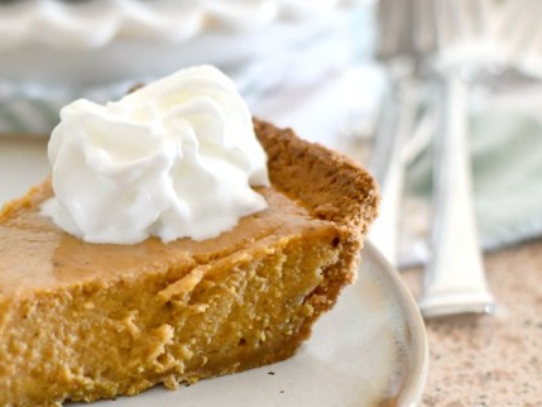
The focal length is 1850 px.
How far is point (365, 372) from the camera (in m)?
0.423
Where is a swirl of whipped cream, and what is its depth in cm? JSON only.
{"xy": [157, 162], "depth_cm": 43.1}
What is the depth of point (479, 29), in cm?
65.6
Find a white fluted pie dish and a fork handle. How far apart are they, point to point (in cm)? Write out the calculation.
White fluted pie dish: at (23, 32), depth ≈ 51.5 cm
Fork handle: at (454, 218), depth ≈ 51.2 cm
Difference across the image ≈ 13.0 cm
Depth difference = 51.5 − 51.2 = 0.3 cm
Distance = √(difference across the image² + depth difference²) = √(13.0² + 0.3²) = 13.0 cm
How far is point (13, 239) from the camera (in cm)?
43.7
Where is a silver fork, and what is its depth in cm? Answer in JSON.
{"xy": [451, 137], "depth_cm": 55.8}
